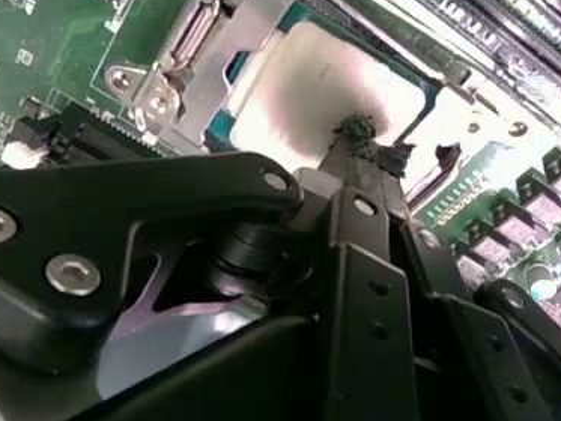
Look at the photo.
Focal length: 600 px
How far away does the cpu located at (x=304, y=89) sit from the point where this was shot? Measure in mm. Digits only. 152
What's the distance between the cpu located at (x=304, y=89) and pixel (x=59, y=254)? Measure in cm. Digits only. 9.1
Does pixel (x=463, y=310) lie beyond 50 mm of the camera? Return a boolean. true
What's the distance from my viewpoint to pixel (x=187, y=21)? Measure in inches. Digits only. 5.8
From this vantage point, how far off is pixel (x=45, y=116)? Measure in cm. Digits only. 18.0
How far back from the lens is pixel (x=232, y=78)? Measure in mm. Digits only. 155
